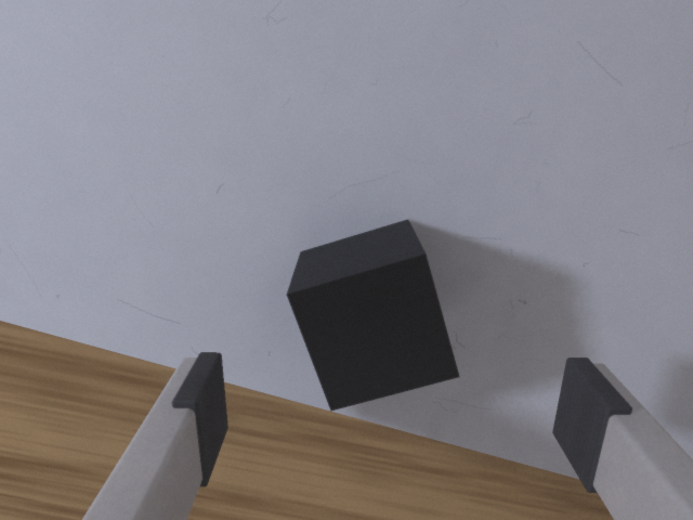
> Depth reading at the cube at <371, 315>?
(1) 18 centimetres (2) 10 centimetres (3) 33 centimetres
2
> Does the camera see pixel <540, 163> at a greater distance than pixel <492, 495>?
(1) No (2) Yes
1
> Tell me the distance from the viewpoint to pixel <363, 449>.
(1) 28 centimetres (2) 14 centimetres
2
